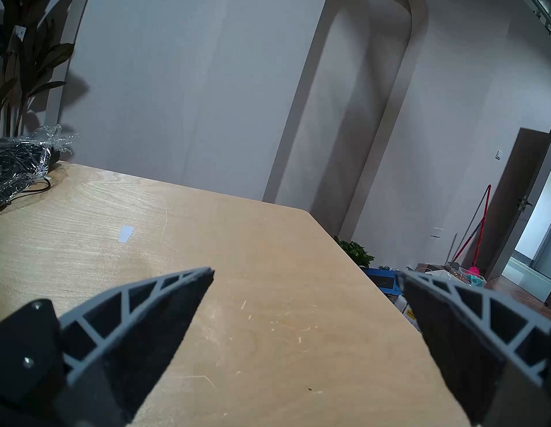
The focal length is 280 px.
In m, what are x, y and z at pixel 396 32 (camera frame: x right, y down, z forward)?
(0.880, -1.339, 1.816)

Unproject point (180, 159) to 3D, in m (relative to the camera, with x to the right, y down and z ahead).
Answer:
(-0.616, -0.338, 1.802)

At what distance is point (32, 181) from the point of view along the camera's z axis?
0.387 m

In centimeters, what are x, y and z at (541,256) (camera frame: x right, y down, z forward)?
(466.5, 84.3, 405.4)

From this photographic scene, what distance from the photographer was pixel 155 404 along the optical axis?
7.27 inches

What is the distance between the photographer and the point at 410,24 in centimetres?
181.3

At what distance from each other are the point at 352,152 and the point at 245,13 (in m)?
1.219

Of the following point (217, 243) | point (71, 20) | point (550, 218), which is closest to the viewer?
point (217, 243)

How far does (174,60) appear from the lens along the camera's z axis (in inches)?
61.56

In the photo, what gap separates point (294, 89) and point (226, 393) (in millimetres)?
1670

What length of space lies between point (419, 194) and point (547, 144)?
1743mm

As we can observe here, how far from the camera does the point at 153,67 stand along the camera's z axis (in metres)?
1.551

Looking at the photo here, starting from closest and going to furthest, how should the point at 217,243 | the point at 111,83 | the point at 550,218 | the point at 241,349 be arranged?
the point at 241,349, the point at 217,243, the point at 111,83, the point at 550,218

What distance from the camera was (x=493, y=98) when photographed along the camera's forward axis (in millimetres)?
2284

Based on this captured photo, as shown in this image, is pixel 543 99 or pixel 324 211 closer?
pixel 324 211

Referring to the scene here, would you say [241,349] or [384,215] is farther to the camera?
[384,215]

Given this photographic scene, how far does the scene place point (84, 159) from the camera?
165.1 centimetres

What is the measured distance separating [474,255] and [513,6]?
8.747ft

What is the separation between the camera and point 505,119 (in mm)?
2432

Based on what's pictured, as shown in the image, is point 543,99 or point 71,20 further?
point 543,99

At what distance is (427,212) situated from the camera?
2.332 meters

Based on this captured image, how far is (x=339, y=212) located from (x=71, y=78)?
2.036 meters

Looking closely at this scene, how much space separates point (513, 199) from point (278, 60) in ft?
10.562
